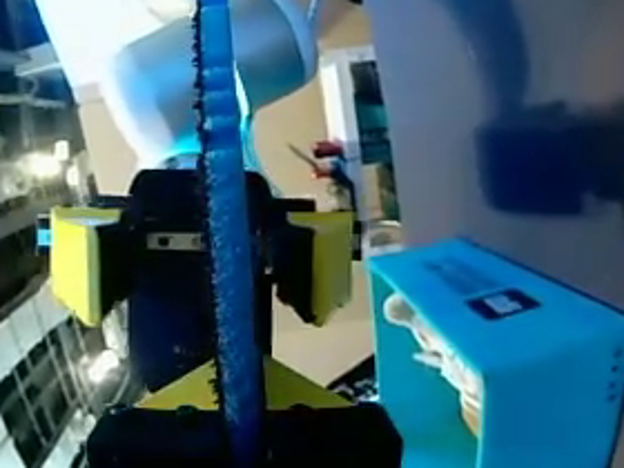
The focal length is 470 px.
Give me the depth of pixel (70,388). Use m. Approximately 5.77 meters
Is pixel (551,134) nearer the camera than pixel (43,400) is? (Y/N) Y
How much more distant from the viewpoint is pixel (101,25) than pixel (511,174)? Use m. Approximately 1.18 meters
